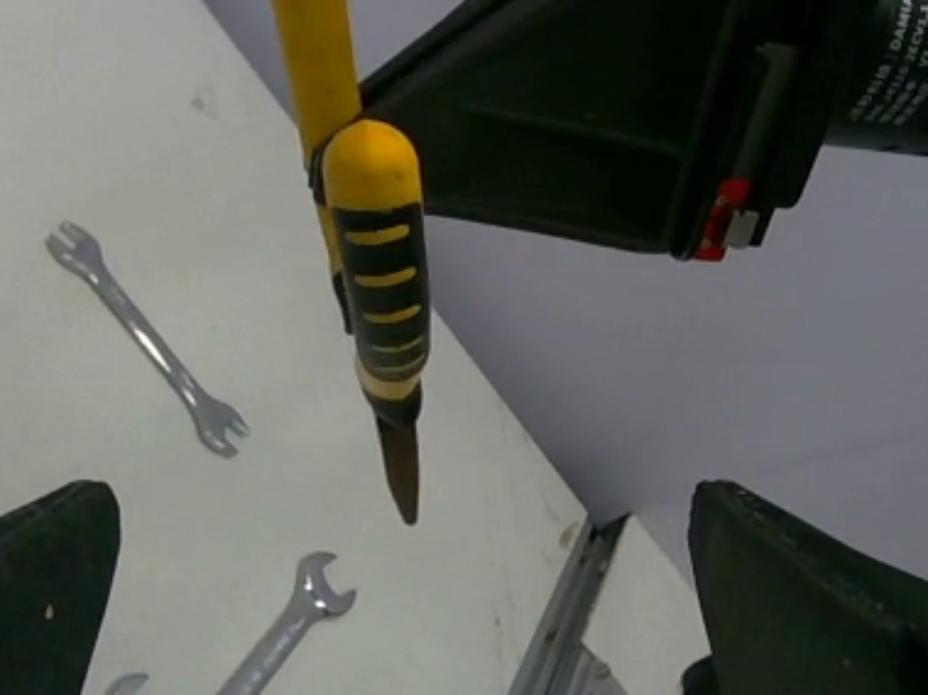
Prompt: Of the handle at pixel (368, 162) or the silver wrench at pixel (74, 248), which would a left-moving sweep hit last?
a. the handle b. the silver wrench
Response: b

Prompt: If the robot grabbed the handle at pixel (368, 162) when it meant to grab the silver wrench at pixel (74, 248), did it err to the right or left?
a. left b. right
Response: b

Prompt: Suppose a radar at the camera lens pinged once. Would the echo off the handle at pixel (368, 162) arrive before the echo off the silver wrench at pixel (74, 248)?
a. yes b. no
Response: a

